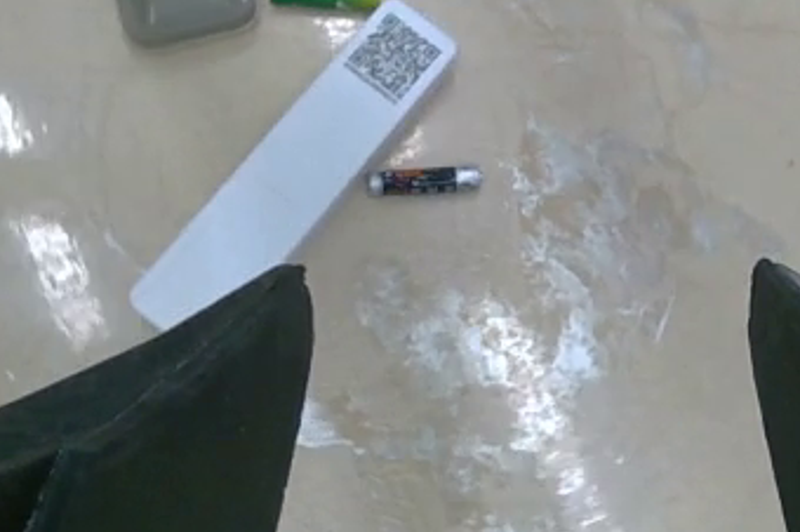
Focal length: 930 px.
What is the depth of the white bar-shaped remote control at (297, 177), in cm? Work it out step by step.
True size ≈ 3.4 cm
Edge pixels: (260, 145), (331, 206)
Size in pixels = √((331 - 260)² + (206 - 145)²) = 94 px
Depth = focal length × true size / size in pixels = 930 × 3.4 / 94 = 33.6 cm
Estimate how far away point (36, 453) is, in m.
0.07
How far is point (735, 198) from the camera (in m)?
0.38
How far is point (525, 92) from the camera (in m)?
0.38
